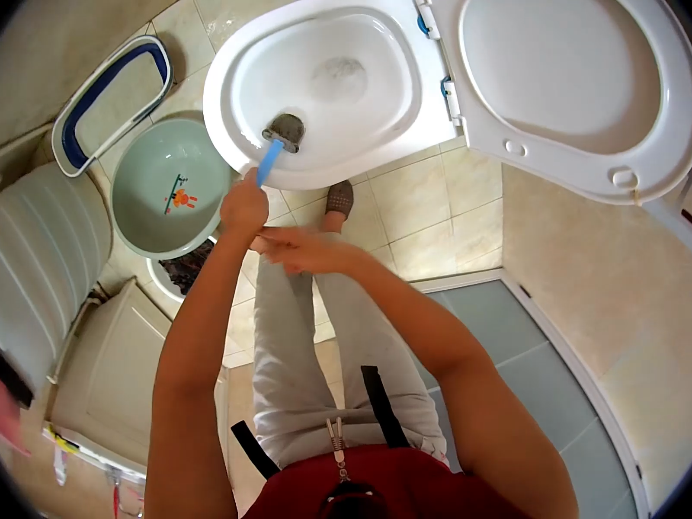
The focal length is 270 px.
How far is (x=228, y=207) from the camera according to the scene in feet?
1.18

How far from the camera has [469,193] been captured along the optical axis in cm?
103.4

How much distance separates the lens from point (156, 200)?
2.321 ft

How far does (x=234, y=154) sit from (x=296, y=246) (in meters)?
0.23

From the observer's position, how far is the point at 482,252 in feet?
4.03

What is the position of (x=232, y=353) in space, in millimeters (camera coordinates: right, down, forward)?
(-615, 519, 1289)

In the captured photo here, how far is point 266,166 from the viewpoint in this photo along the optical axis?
1.491 feet

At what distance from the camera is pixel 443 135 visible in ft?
1.52

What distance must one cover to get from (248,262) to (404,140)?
0.79 meters

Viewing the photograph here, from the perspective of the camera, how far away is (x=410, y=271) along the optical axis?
47.32 inches

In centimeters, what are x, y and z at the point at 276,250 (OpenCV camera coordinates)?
(-9.9, -1.2, 36.7)

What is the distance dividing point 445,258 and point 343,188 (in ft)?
2.02

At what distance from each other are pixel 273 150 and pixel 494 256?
1.27 meters

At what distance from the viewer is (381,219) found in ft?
3.38

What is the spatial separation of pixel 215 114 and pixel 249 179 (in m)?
0.15

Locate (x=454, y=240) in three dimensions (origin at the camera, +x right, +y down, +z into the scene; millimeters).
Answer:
(501, -85, 1150)

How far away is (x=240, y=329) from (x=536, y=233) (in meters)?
1.47

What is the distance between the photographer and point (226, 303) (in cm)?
31.7
